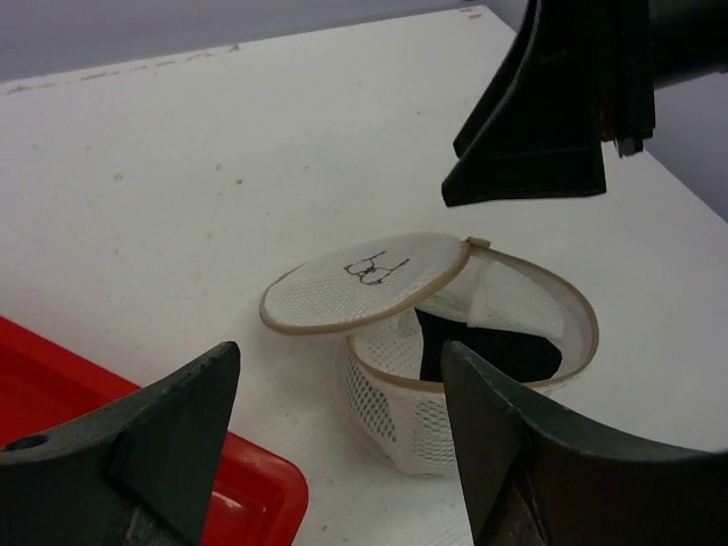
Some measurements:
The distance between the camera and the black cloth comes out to 30.7 centimeters.
